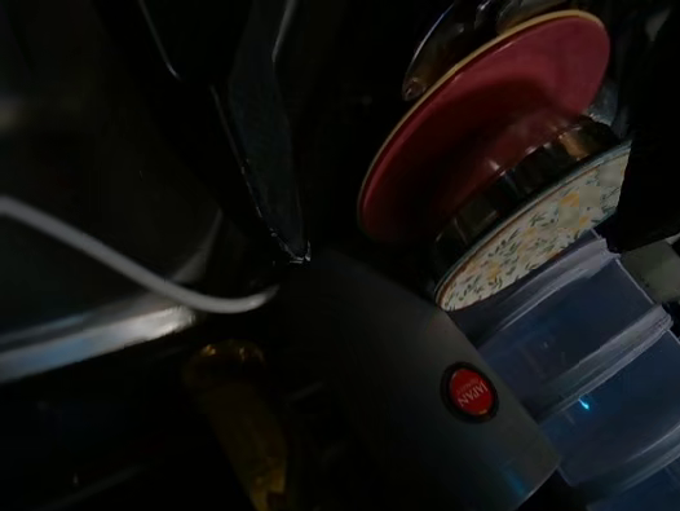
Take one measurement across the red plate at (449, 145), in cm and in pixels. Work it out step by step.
Real size: about 19.7 cm
Opposite edges: (360, 220), (599, 22)
Size in the image = sqrt((599 - 360)^2 + (220 - 22)^2) = 310 px
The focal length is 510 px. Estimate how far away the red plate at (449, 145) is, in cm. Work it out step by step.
Depth = focal length * real size / size in the image = 510 * 19.7 / 310 = 32.4 cm
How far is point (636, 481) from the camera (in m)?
0.499
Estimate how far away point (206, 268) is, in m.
0.399
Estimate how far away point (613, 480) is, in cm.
50.8
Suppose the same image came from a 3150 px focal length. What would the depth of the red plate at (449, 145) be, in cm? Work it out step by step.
Depth = focal length * real size / size in the image = 3150 * 19.7 / 310 = 200.2 cm
